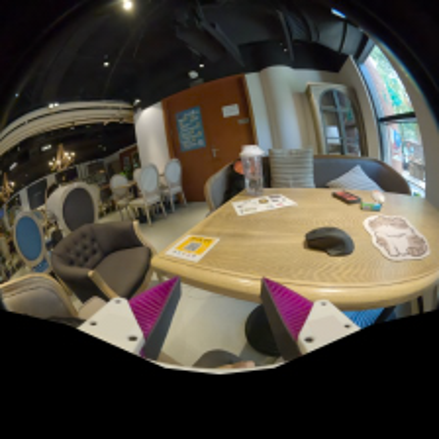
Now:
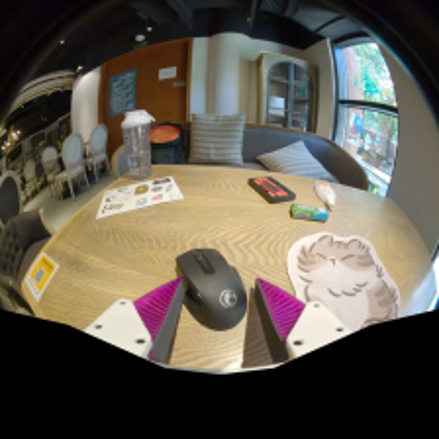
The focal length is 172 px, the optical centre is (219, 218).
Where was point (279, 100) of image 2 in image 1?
[333, 129]
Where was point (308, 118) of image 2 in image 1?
[360, 142]
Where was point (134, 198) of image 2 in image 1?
[262, 205]
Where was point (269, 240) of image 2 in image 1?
[353, 218]
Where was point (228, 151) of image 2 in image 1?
[303, 181]
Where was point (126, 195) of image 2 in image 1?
[253, 203]
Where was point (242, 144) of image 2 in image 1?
[313, 173]
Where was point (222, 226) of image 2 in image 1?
[327, 214]
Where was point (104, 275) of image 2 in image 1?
[269, 236]
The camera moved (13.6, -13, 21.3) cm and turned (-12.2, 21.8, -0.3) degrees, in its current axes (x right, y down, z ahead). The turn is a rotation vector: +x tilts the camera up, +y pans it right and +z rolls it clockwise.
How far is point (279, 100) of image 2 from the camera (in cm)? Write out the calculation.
In image 1: (333, 129)
Lens distortion: too large to triangulate
Estimated depth: about 180.8 cm
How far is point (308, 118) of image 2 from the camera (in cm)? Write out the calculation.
In image 1: (360, 142)
Lens distortion: too large to triangulate
Estimated depth: about 200.8 cm
